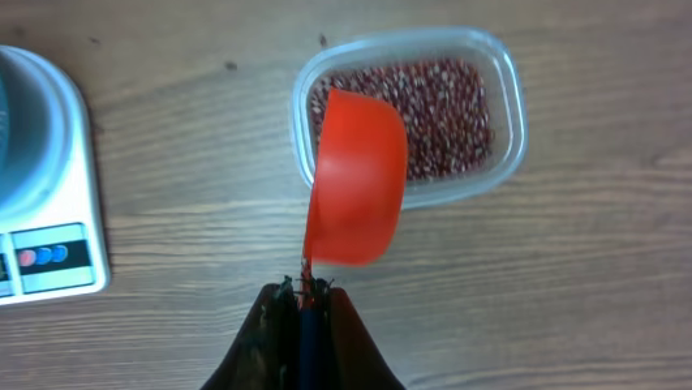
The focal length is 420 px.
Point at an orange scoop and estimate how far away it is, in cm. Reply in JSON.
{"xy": [362, 149], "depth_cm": 12.9}
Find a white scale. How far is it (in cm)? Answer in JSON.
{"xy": [24, 255], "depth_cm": 35.7}
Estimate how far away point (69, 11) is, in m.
0.384
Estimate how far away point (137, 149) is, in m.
0.376
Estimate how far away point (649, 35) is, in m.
0.357
